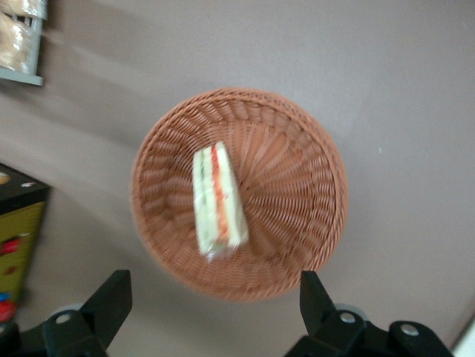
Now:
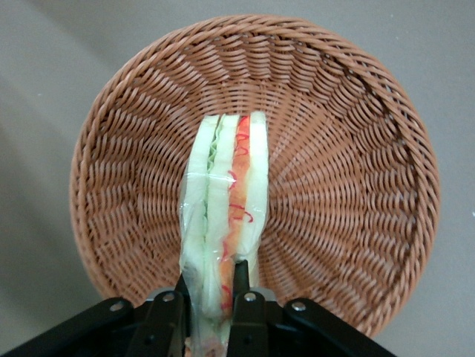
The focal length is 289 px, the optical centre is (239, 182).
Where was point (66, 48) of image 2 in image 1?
[101, 146]
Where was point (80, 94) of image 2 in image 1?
[119, 169]
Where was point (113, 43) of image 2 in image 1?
[126, 132]
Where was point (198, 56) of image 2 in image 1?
[177, 126]
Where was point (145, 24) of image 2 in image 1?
[141, 114]
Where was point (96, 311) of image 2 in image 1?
on the gripper
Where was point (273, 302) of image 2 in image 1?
on the gripper
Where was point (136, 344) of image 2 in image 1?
on the gripper
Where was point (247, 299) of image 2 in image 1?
on the gripper
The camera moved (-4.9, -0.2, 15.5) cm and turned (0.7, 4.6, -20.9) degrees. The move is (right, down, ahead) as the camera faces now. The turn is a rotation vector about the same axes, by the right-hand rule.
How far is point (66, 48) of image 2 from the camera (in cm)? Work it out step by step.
Match in image 1: (101, 146)
Lens distortion: small
With the camera's turn undone = (101, 146) rotated by (-0.7, -4.6, 20.9) degrees = (95, 95)
Shift in y = 95 - 48 = 47 px
Pixels from centre = 95 - 182 = -87 px
Depth = (focal length * move down - pixels from centre * move ahead) / shift = (289 * (-0.2) - (-87) * 15.5) / 47 = (-57.8 - (-1348.5)) / 47 = 1290.7 / 47 = 27.5 cm
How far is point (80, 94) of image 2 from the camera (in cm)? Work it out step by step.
Match in image 1: (119, 169)
Lens distortion: small
With the camera's turn undone = (119, 169) rotated by (-0.7, -4.6, 20.9) degrees = (104, 124)
Shift in y = 124 - 94 = 30 px
Pixels from centre = 124 - 182 = -58 px
Depth = (focal length * move down - pixels from centre * move ahead) / shift = (289 * (-0.2) - (-58) * 15.5) / 30 = (-57.8 - (-899)) / 30 = 841.2 / 30 = 28.0 cm
